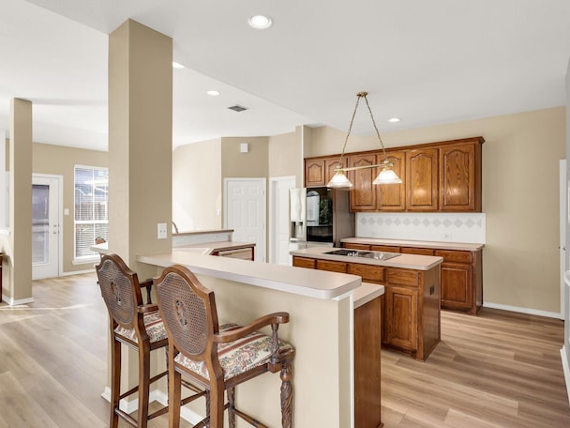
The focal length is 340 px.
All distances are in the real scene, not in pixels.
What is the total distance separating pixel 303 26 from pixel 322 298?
1.98 m

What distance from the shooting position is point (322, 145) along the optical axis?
6.35 m

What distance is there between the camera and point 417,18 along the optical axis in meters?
2.34

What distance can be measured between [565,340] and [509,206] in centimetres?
207

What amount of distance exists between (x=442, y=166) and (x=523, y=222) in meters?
1.26

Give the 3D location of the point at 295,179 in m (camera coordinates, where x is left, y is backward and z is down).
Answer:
(-0.21, -6.56, -0.67)

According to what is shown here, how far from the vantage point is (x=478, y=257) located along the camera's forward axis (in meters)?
4.50

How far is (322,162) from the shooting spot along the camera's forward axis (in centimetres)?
600

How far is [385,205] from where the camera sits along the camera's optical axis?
5.31 meters

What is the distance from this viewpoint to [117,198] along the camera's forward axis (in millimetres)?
2407

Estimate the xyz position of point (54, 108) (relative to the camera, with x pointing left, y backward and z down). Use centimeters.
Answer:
(336, -497, -154)

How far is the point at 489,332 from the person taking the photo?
146 inches

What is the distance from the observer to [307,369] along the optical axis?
165cm

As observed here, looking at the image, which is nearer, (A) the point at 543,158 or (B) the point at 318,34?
(B) the point at 318,34

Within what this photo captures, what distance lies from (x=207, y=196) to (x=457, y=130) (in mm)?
4908

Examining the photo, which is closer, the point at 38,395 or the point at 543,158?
the point at 38,395

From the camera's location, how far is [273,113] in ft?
17.6

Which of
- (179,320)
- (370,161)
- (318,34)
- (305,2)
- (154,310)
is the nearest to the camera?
(179,320)

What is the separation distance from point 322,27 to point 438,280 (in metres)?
2.60

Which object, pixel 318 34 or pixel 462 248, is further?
pixel 462 248

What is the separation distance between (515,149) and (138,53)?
461cm

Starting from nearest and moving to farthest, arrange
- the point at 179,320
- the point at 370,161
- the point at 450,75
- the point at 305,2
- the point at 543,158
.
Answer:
the point at 179,320, the point at 305,2, the point at 450,75, the point at 543,158, the point at 370,161

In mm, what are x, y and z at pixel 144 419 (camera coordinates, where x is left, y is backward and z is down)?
(744, -1815, 1087)
